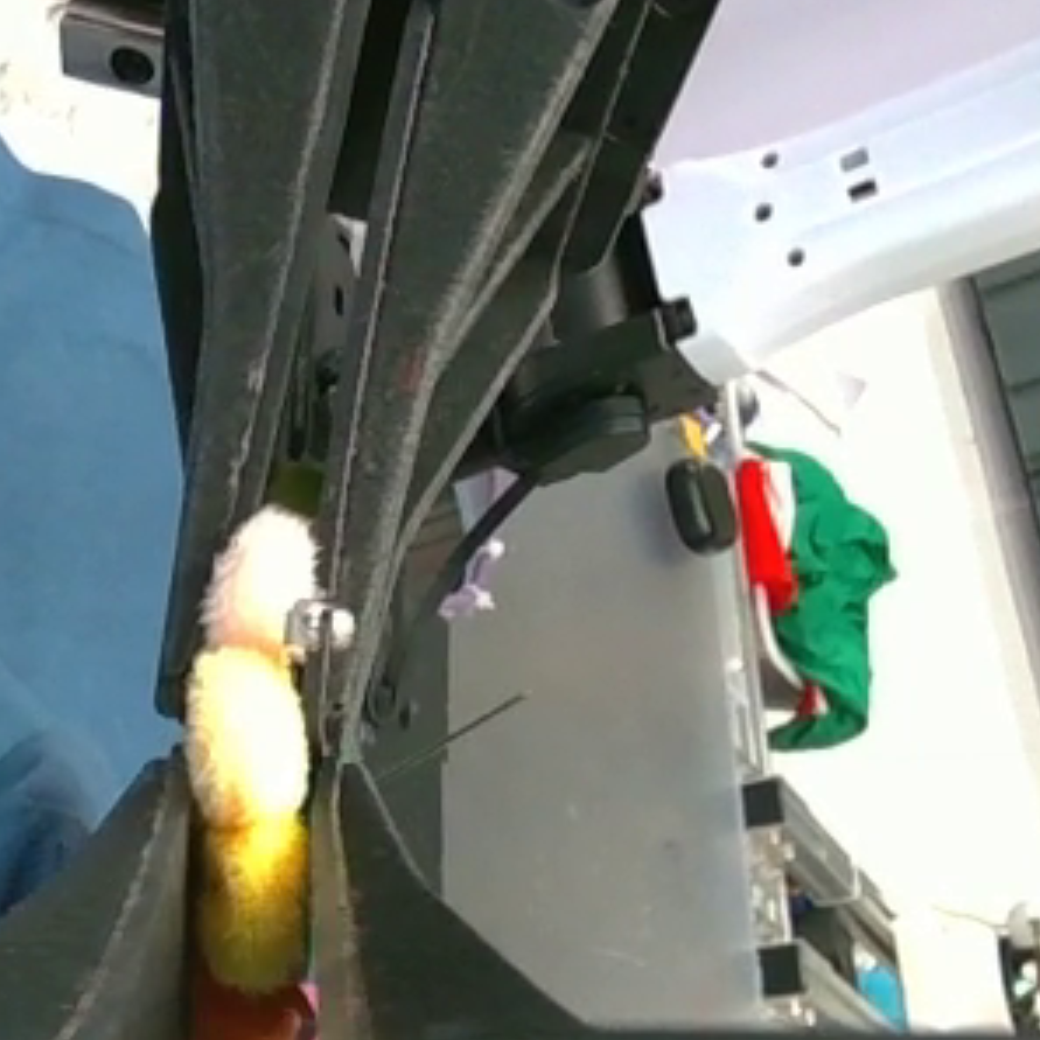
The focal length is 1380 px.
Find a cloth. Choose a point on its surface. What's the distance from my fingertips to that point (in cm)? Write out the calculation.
Where the fingertips would meet: pixel (257, 793), depth ≈ 14.9 cm
Cloth: pixel (842, 551), depth ≈ 120.3 cm
Forward = object depth − fingertip depth = 120.3 − 14.9 = 105.4 cm
Right of the fingertips ≈ 46.6 cm
Down from the fingertips ≈ -7.8 cm
Distance = √(forward² + right² + down²) = √(105.4² + 46.6² + (-7.8)²) = 115.5 cm
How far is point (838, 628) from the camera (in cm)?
120.7
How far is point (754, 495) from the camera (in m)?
1.120
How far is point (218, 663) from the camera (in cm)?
12.8
